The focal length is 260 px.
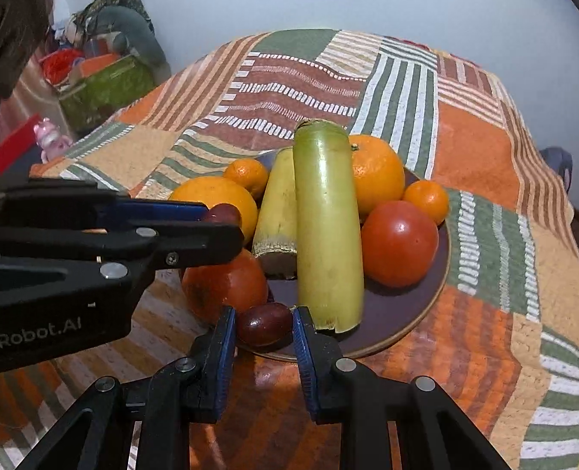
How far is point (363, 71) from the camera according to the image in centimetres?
34.2

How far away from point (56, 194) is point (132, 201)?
0.122 ft

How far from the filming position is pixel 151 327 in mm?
142

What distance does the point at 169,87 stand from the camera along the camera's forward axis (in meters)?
0.366

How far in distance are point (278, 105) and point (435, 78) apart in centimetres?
27.0

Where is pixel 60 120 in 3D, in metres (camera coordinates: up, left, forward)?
(0.719, 1.309, 1.007)

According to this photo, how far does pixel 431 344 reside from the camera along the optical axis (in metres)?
0.121

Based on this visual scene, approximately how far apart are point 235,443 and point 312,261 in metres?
0.098

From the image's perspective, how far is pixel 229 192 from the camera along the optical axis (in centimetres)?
16.2

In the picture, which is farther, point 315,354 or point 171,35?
point 171,35

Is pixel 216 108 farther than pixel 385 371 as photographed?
Yes

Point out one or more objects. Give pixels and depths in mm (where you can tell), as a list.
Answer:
- plate (411, 323): 123 mm
- shorter long fruit (279, 212): 160 mm
- striped patchwork cloth (484, 147)
- taller long fruit (328, 229): 125 mm

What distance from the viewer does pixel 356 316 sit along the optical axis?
0.121m

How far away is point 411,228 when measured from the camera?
0.424 feet

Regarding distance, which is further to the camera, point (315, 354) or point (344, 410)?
point (315, 354)

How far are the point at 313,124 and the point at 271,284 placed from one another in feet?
0.325

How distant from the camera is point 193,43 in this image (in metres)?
1.055

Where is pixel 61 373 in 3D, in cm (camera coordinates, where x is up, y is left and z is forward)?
(-9.4, 15.4, 11.2)
